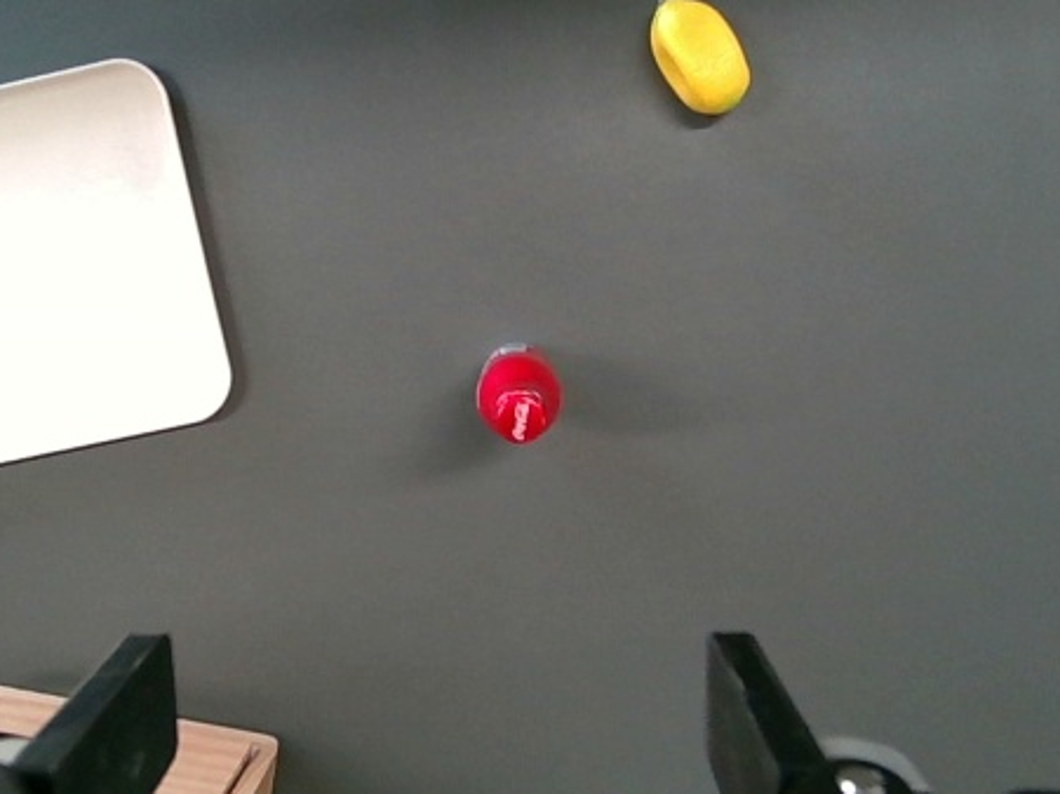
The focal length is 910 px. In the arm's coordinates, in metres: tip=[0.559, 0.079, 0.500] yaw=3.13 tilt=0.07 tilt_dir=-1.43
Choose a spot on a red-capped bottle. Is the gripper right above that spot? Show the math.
Red-capped bottle: pixel (515, 386)
Going straight down, the gripper lands at: (482, 395)
Offset right in the image ≈ 0.019 m
Offset up in the image ≈ 0.008 m
Image right, in the arm's axes = (cos(yaw), sin(yaw)) = (cos(3.13), sin(3.13)) = (-1.000, 0.012)
Image up, in the arm's axes = (-sin(yaw), cos(yaw)) = (-0.012, -1.000)
Move = offset right · image right + offset up · image up = 0.019 · (-1.000, 0.012) + 0.008 · (-0.012, -1.000) = (-0.019, -0.008) m
New position = tip + move = (0.559, 0.079) + (-0.019, -0.008) = (0.540, 0.071) m
Distance to move = √((-0.019)² + (-0.008)²) = 0.021 m
Lined up (within 0.02 m)? 0.021 ≥ 0.02, so no
